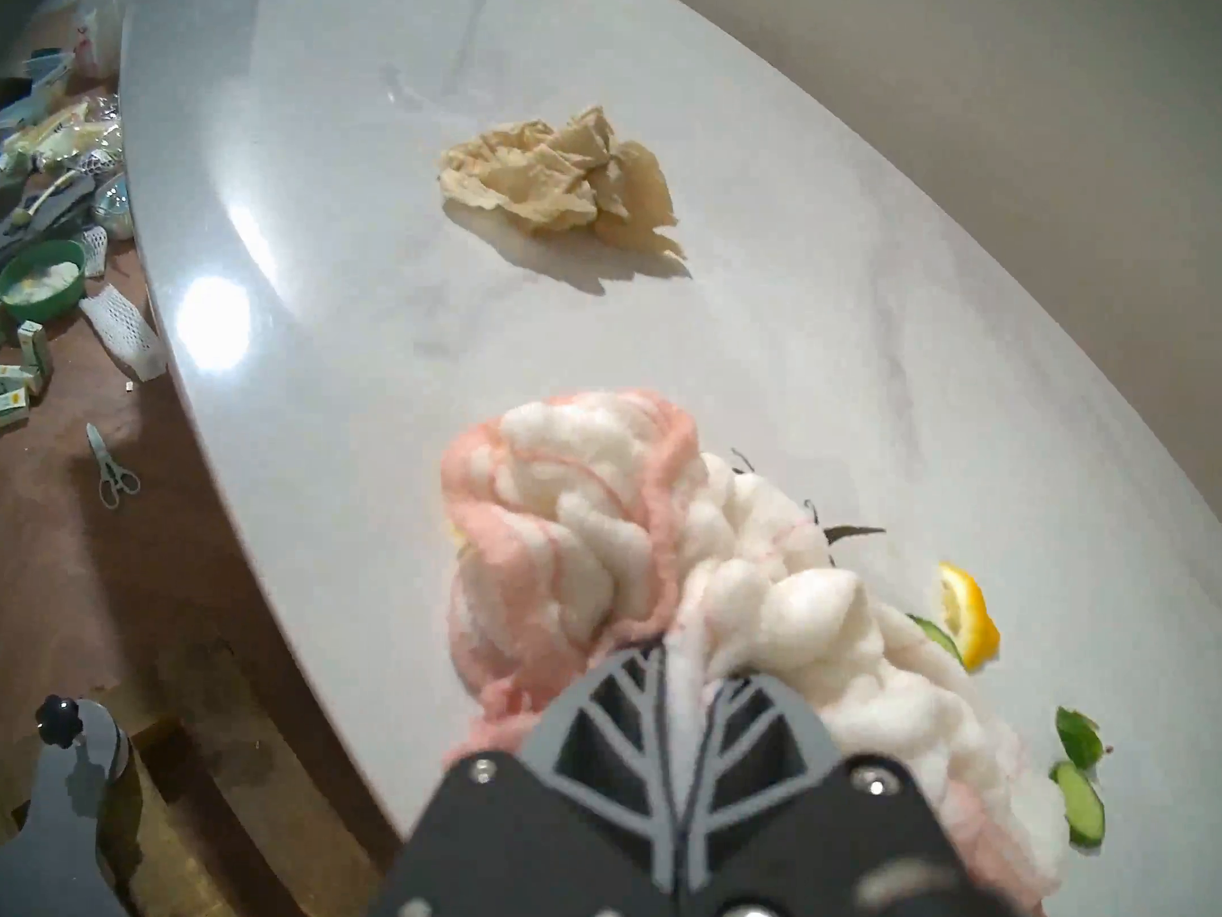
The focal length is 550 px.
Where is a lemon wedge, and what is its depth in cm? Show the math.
Pixel: (964, 610)
Opposite edges: (943, 562), (987, 662)
Span in the image = √((987 - 943)² + (662 - 562)²) = 109 px
Actual span ≈ 3.8 cm
Depth = focal length × actual span / span in the image = 550 × 3.8 / 109 = 19.2 cm
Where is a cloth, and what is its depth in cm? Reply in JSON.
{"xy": [636, 548], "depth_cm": 10.0}
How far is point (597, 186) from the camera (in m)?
0.196
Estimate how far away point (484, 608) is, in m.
0.095
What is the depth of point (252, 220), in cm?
13.4
